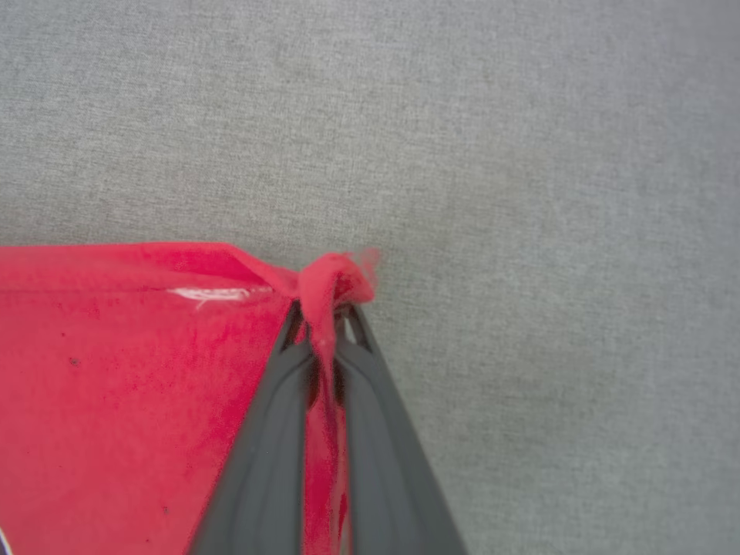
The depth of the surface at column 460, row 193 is 18 centimetres.
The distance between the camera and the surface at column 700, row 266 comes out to 20 centimetres.
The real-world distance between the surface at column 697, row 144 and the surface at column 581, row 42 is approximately 8 centimetres.
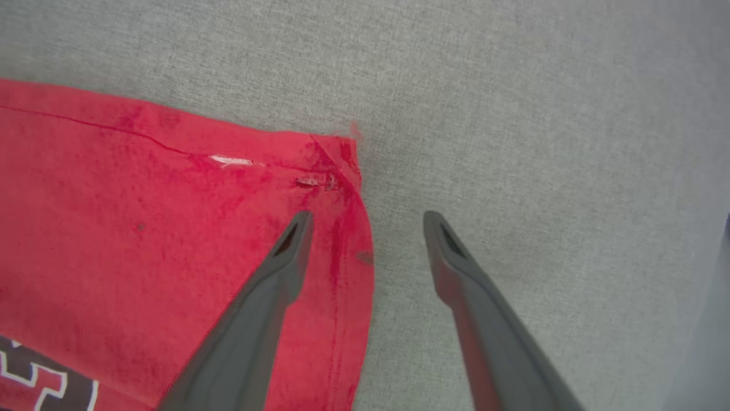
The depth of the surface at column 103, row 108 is 13 centimetres.
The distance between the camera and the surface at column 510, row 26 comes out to 16 centimetres.
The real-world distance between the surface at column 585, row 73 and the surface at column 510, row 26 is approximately 6 centimetres.
